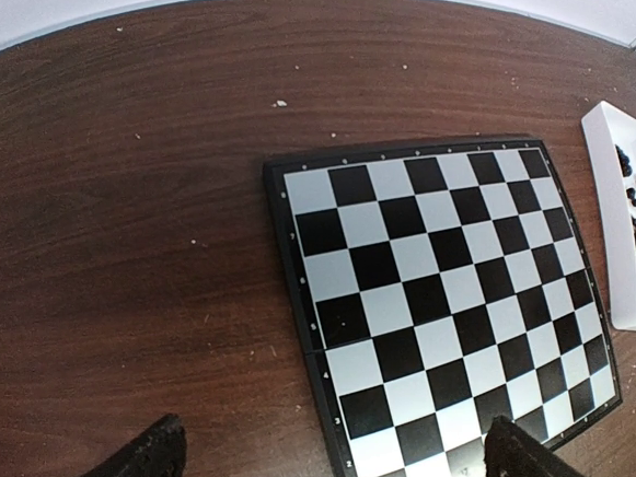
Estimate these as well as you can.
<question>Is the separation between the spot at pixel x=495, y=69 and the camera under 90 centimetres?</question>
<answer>Yes</answer>
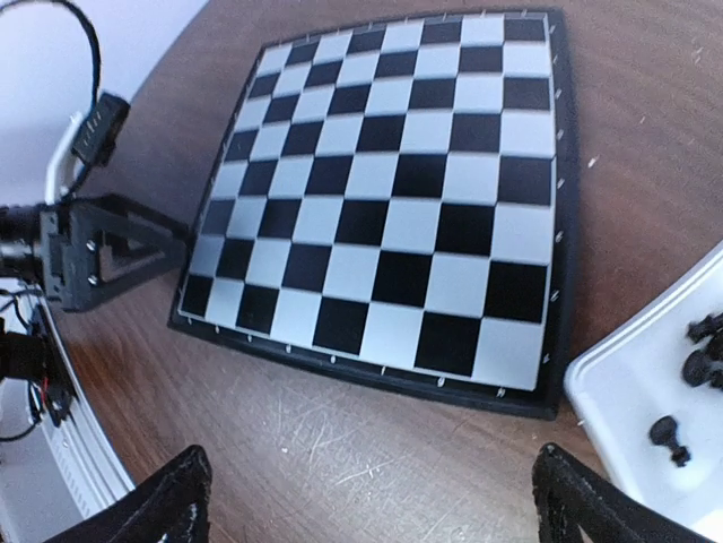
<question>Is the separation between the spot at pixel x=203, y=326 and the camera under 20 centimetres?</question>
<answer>No</answer>
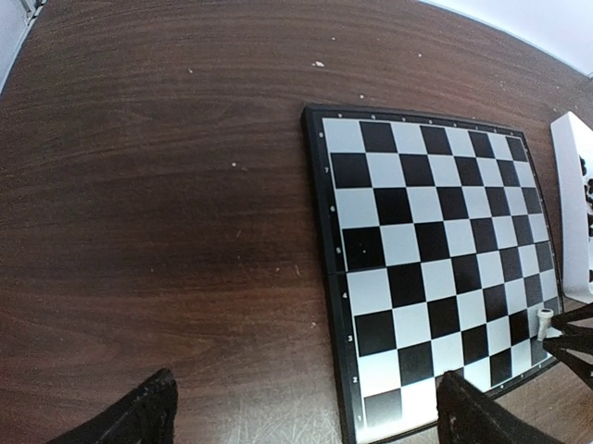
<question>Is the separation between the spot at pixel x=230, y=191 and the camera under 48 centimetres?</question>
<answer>Yes</answer>
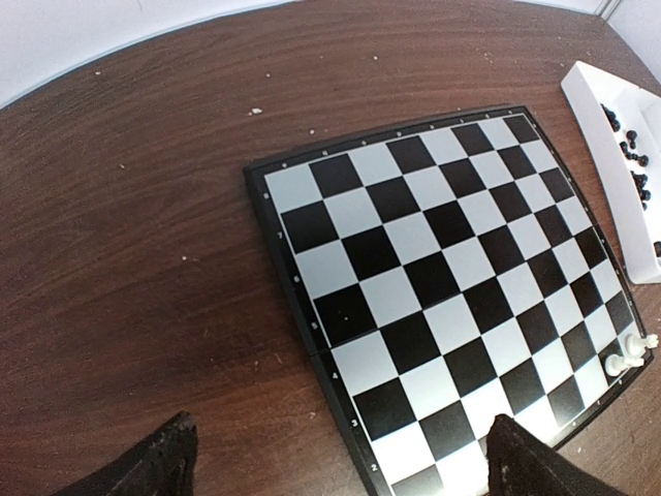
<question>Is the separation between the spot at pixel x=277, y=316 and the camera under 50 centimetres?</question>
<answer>Yes</answer>
